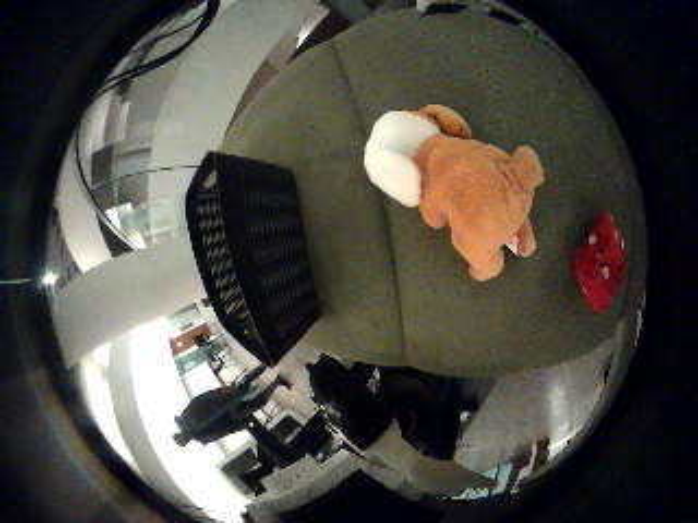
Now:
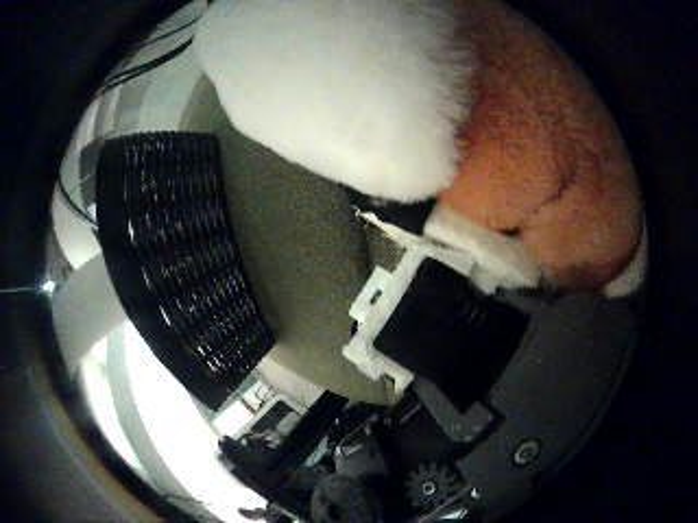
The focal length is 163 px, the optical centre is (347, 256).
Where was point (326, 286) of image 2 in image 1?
[365, 259]
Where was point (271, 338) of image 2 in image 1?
[317, 311]
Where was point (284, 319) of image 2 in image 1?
[330, 292]
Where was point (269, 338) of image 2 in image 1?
[315, 310]
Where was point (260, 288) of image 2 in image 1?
[313, 272]
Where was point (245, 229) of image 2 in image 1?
[308, 232]
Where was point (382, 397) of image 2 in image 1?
[400, 349]
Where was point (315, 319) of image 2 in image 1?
[355, 284]
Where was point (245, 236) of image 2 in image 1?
[307, 236]
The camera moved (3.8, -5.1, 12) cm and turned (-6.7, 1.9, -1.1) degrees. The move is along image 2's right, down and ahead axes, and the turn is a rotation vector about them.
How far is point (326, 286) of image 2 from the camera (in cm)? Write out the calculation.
In image 1: (365, 259)
Lens distortion: small
Without the rotation = (365, 259) rotated by (6.7, -1.9, 1.1) degrees = (360, 240)
Shift in y = 240 - 286 = -46 px
Pixels from centre = 240 - 256 = -16 px
Depth = (focal length × move down - pixels from centre × move ahead) / shift = (163 × (-5.1) - (-16) × 12) / (-46) = (-831.3 - (-192)) / (-46) = -639.3 / (-46) = 13.9 cm
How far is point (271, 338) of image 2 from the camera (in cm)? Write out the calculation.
In image 1: (317, 311)
Lens distortion: too large to triangulate
Depth by eye ≈ 21.6 cm
